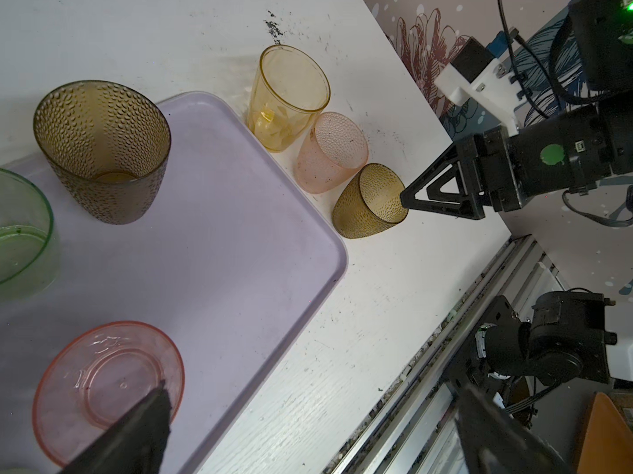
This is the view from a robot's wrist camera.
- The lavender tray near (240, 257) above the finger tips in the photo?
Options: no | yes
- yes
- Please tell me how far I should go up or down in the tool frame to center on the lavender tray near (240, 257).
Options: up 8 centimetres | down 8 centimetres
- down 8 centimetres
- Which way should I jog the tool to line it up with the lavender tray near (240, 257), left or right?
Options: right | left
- left
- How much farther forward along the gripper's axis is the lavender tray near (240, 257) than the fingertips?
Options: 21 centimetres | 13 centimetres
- 21 centimetres
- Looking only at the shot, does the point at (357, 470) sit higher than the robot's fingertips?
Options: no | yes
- no
